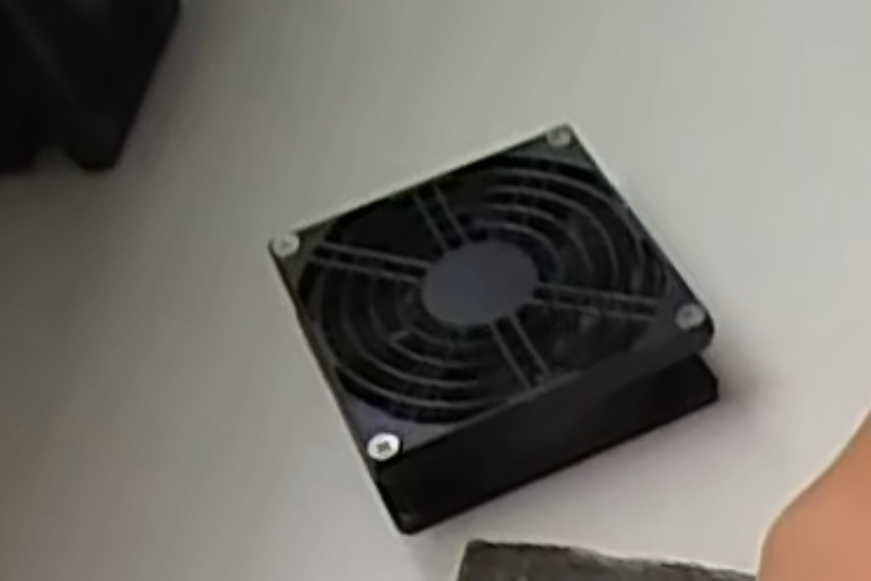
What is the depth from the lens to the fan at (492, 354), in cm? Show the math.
Opposite edges: (331, 397), (664, 250)
True size across the view ≈ 9.7 cm
Size in pixels = sqrt((664 - 331)^2 + (397 - 250)^2) = 364 px
Focal length ≈ 1490 px
Depth = focal length * true size / size in pixels = 1490 * 9.7 / 364 = 39.7 cm
